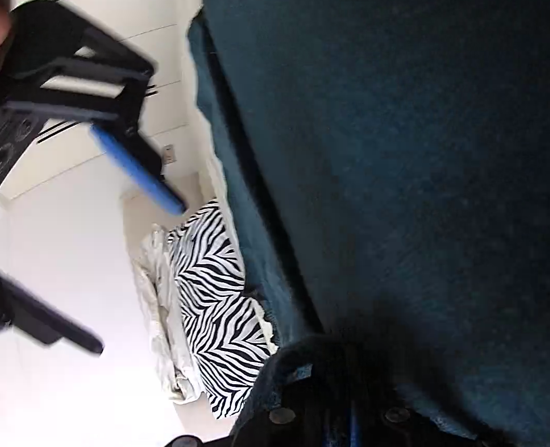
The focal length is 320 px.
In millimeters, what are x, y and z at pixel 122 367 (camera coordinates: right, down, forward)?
(-996, 841, 1686)

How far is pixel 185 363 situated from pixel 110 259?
1298 millimetres

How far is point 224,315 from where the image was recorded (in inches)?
30.38

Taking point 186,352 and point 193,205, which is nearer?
point 186,352

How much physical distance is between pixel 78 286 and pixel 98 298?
0.637ft

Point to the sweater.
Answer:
[486,143]

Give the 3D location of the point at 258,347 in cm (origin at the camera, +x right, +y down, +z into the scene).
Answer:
(-4.6, 29.4, 72.8)

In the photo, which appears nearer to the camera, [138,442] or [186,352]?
[186,352]

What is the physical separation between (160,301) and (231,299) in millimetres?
361

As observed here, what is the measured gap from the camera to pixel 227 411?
770 mm

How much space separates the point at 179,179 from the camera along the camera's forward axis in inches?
83.16

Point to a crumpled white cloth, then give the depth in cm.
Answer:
(159,303), 98.2 cm

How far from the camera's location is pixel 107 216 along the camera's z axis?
2.03m

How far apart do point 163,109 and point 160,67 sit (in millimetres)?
387

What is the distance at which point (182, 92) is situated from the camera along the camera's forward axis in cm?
206.1

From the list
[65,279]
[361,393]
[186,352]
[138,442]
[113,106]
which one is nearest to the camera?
[361,393]

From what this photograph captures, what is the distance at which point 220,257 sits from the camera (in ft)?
2.58

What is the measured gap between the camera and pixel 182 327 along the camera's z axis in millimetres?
952

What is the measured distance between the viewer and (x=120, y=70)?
0.12 metres
